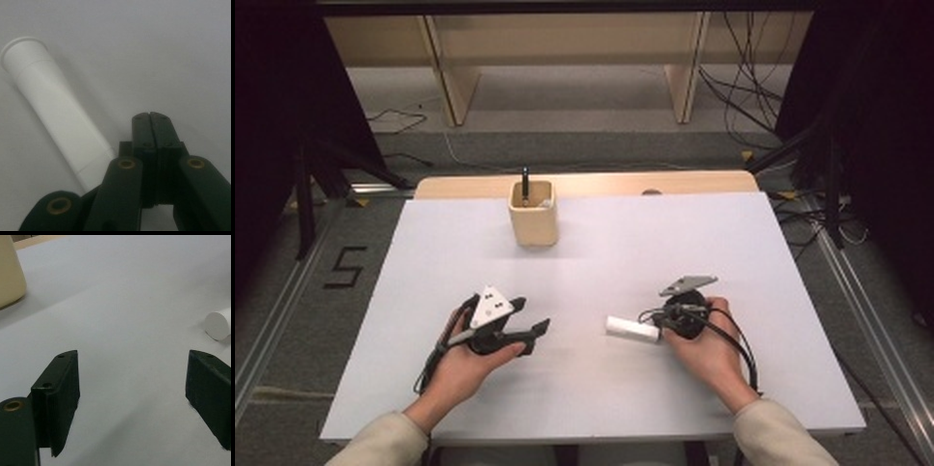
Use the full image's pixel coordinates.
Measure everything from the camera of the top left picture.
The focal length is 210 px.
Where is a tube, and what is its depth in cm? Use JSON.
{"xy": [57, 119], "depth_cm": 10.6}
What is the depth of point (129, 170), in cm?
6.6
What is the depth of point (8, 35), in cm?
14.6
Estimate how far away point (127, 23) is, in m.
0.15
